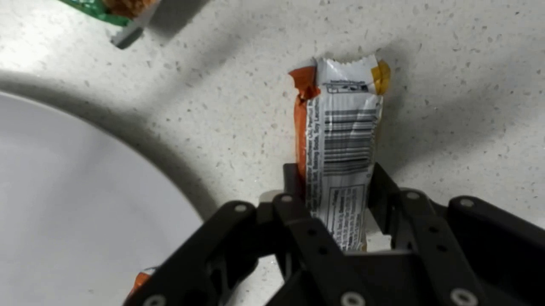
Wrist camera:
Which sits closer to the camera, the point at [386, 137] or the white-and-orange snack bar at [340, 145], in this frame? The closer one is the white-and-orange snack bar at [340, 145].
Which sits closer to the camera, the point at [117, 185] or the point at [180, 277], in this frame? The closer one is the point at [180, 277].
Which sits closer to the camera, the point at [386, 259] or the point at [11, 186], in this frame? The closer one is the point at [386, 259].
